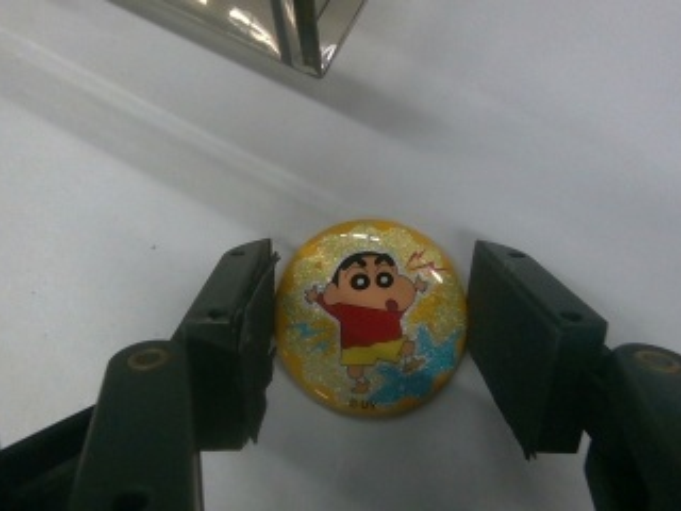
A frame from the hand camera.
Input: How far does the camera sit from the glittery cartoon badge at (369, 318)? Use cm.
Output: 8.9 cm
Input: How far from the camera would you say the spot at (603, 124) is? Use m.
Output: 0.124 m
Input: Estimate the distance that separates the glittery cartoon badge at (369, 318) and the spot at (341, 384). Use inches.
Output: 0.5 in
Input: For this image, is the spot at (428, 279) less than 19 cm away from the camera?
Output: yep
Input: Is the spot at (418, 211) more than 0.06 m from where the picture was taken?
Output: yep
